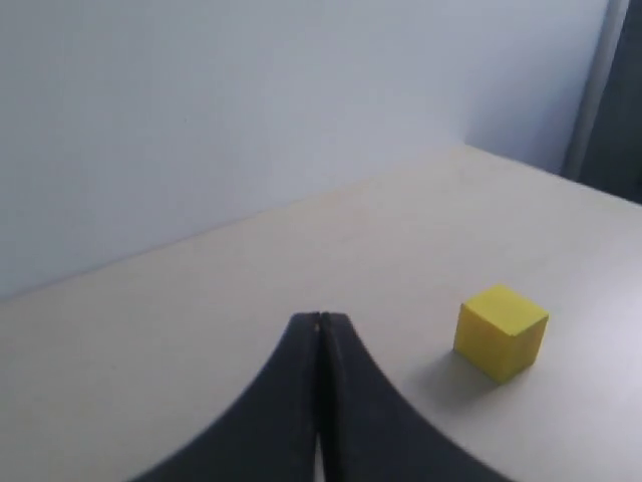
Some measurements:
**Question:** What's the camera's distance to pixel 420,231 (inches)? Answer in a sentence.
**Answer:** Relative to the camera, pixel 420,231 sits at a depth of 29.1 in.

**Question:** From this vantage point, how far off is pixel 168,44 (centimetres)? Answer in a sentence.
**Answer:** From where the picture was taken, pixel 168,44 is about 56.7 cm away.

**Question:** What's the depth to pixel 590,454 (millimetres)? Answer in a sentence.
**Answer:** Measured from the camera, pixel 590,454 is 414 mm away.

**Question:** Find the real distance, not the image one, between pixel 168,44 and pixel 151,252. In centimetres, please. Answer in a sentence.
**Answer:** The estimated distance from pixel 151,252 to pixel 168,44 is 27.6 cm.

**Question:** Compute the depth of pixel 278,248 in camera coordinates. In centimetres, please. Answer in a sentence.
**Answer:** Pixel 278,248 is at a depth of 69.5 cm.

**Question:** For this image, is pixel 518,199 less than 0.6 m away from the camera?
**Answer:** No

